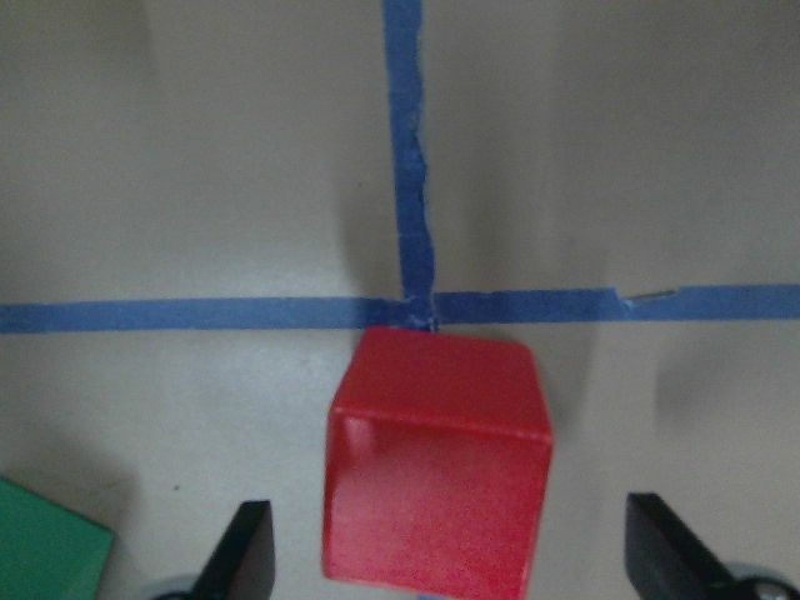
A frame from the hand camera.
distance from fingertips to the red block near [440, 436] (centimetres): 4.9
